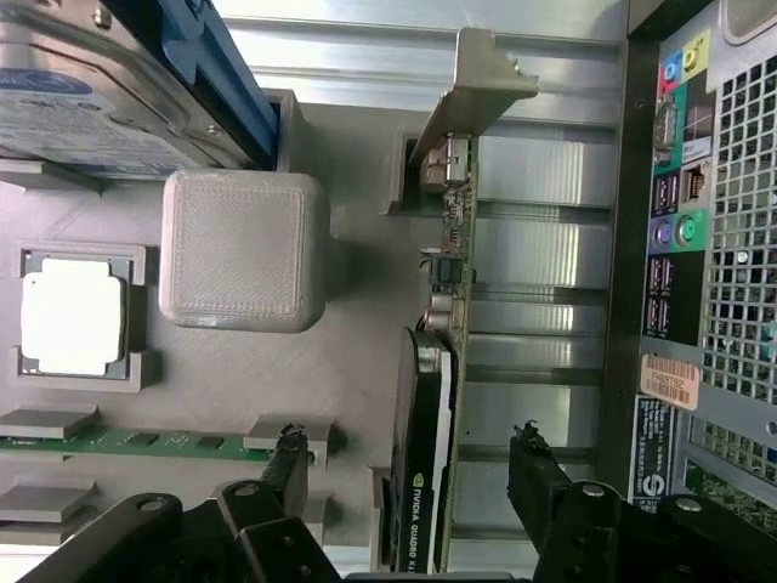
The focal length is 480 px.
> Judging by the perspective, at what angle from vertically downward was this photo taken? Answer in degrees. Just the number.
4
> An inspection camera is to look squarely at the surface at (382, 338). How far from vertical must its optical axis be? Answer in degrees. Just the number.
0
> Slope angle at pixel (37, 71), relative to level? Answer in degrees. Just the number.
89
